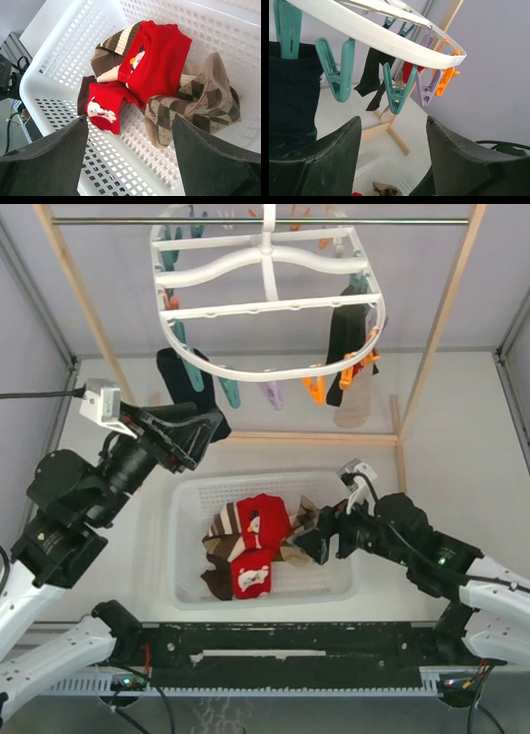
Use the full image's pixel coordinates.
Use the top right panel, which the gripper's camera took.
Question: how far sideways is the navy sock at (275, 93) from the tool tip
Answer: Left by 13.5 cm

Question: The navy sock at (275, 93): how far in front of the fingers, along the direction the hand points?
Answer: 4.9 cm

